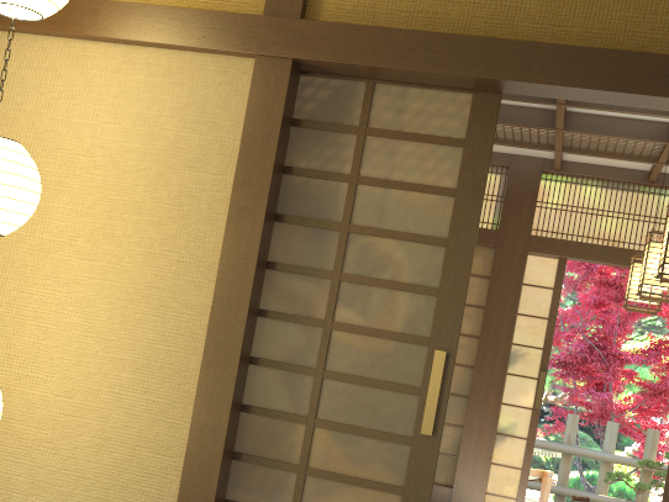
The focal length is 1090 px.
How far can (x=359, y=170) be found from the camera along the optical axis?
159 inches

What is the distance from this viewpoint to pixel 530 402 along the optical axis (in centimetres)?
906

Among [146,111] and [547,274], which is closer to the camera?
[146,111]

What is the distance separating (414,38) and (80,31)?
1.25m

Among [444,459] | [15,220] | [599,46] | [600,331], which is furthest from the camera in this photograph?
[600,331]

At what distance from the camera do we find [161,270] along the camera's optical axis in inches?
158

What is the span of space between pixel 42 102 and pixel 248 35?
0.86 m

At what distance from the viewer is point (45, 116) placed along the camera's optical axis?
4.18 meters

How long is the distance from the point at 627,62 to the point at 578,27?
22 cm

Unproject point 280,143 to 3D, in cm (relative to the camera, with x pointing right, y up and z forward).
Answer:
(-20, 39, 397)

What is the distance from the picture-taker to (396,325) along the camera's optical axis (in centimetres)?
396

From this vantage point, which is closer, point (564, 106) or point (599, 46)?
point (599, 46)

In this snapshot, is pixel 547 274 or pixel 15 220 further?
pixel 547 274

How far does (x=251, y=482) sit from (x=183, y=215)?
1022 millimetres

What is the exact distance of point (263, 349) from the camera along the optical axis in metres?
4.04

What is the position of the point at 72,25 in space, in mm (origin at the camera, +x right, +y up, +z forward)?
(-988, 850, 4115)

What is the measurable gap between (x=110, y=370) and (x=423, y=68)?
157 centimetres

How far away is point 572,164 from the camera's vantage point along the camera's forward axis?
901cm

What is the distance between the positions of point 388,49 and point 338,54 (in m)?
0.17

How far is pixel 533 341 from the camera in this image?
911 cm

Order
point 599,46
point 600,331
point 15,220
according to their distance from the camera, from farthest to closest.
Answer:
point 600,331
point 599,46
point 15,220

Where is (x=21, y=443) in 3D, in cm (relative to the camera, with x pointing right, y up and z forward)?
(-119, -73, 405)

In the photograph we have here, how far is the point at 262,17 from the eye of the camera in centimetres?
397
